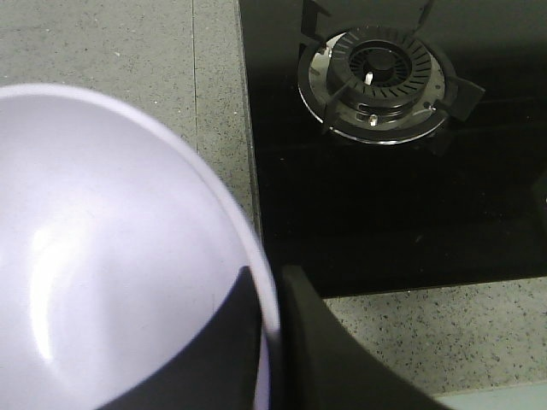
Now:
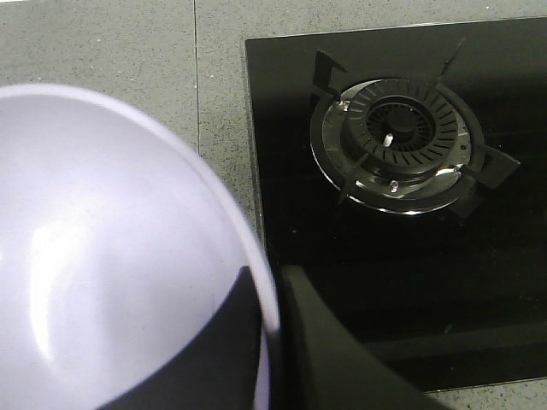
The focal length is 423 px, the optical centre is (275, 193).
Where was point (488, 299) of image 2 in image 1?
[456, 214]
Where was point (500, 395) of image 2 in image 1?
[465, 294]
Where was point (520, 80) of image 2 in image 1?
[493, 31]
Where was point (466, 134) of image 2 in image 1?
[440, 75]
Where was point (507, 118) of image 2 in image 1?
[479, 63]
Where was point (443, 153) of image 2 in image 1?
[418, 87]
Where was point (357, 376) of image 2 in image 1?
on the gripper
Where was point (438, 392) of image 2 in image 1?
[410, 291]
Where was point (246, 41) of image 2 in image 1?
out of view
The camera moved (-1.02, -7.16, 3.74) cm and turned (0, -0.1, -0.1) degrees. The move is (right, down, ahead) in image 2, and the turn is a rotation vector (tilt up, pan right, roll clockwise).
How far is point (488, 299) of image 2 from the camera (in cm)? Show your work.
Match in image 1: (456, 214)
Lens distortion: small
With the camera's turn undone = (456, 214) rotated by (0, 0.1, 0.1) degrees = (457, 214)
Shift in y = 214 - 299 = -85 px
Pixels from centre = 214 - 193 = 21 px
Depth = (focal length · move down - pixels from centre · move ahead) / shift = (423 · (-7.16) - 21 · 3.74) / (-85) = (-3028.68 - 78.54) / (-85) = -3107.22 / (-85) = 36.6 cm
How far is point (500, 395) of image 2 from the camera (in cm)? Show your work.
Match in image 1: (465, 294)
Lens distortion: small
With the camera's turn undone = (465, 294) rotated by (0, 0.1, 0.1) degrees = (466, 294)
Shift in y = 294 - 395 = -101 px
Pixels from centre = 294 - 193 = 101 px
Depth = (focal length · move down - pixels from centre · move ahead) / shift = (423 · (-7.16) - 101 · 3.74) / (-101) = (-3028.68 - 377.74) / (-101) = -3406.42 / (-101) = 33.7 cm
